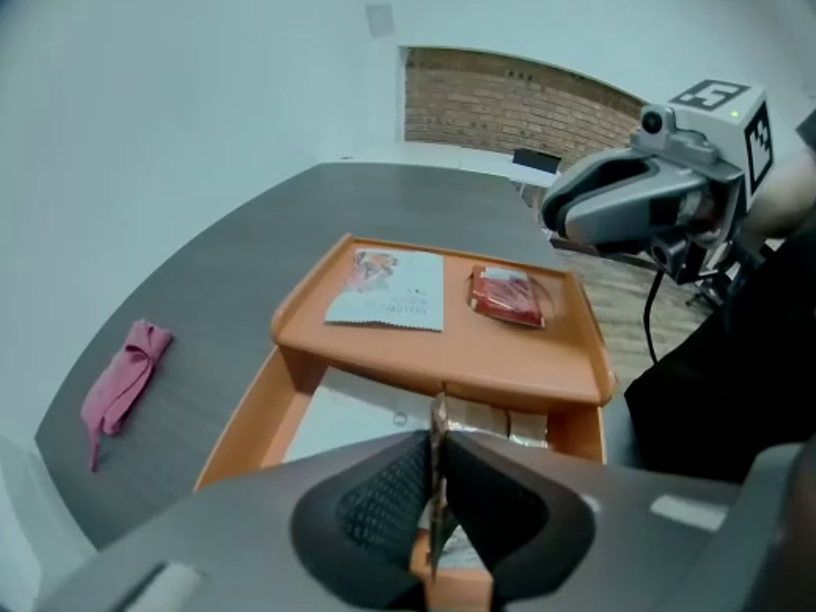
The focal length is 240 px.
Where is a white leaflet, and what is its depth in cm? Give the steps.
Position in the image: (385, 291)
Edge pixels: (343, 285), (444, 291)
Size in the image = √((444 − 343)² + (291 − 285)²) = 101 px
Actual size ≈ 7.9 cm
Distance from the camera = focal length × actual size / size in the image = 240 × 7.9 / 101 = 18.8 cm
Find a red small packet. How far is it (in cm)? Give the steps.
Position in the image: (507, 296)
Edge pixels: (472, 286), (538, 302)
Size in the image = √((538 − 472)² + (302 − 286)²) = 68 px
Actual size ≈ 5.7 cm
Distance from the camera = focal length × actual size / size in the image = 240 × 5.7 / 68 = 20.1 cm
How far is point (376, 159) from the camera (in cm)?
86.6
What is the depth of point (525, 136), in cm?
129.1
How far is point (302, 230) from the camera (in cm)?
41.0
